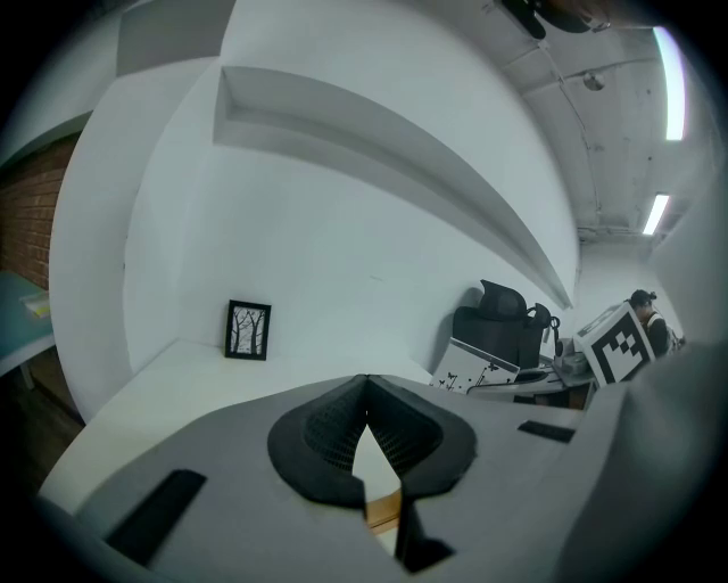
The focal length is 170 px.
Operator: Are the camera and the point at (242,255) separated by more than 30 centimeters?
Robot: yes
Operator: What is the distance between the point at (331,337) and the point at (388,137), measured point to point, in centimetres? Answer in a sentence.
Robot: The distance separating the point at (331,337) and the point at (388,137) is roughly 65.7 centimeters.
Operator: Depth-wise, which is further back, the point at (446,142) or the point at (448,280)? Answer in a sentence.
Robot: Comparing how far the point at (446,142) and the point at (448,280) are from the camera, the farther is the point at (448,280).
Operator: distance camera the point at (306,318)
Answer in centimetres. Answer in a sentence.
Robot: From the viewpoint of this photo, the point at (306,318) is 47.9 centimeters away.
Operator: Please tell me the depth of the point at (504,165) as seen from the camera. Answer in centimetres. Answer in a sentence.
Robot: The point at (504,165) has a depth from the camera of 53.8 centimeters.
